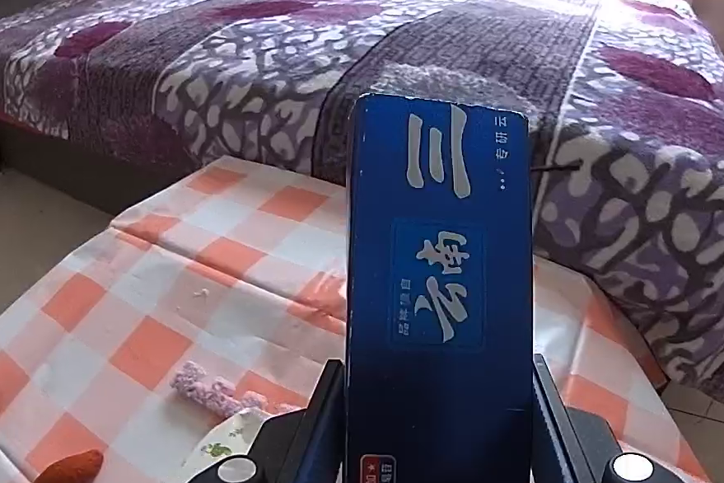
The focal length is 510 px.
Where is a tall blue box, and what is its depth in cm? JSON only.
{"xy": [437, 359], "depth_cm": 9.8}
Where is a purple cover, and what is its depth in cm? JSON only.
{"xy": [249, 58], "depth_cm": 62.4}
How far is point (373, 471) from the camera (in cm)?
9.2
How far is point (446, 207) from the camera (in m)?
0.105
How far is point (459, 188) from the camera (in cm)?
10.7
